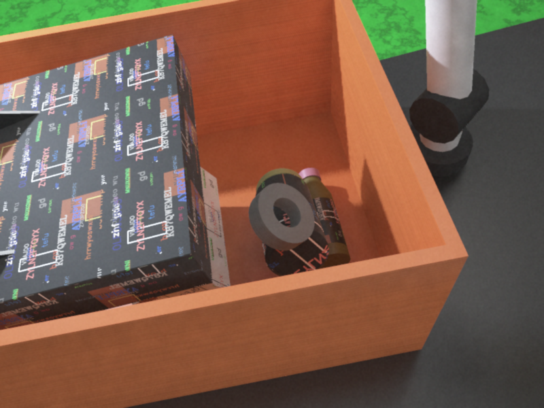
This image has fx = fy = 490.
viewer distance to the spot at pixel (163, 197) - 16.5 inches
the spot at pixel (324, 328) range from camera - 17.8 inches
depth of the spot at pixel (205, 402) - 21.4 inches
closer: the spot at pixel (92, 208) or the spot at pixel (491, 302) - The spot at pixel (92, 208)
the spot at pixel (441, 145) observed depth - 26.0 inches
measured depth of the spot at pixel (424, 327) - 19.6 inches
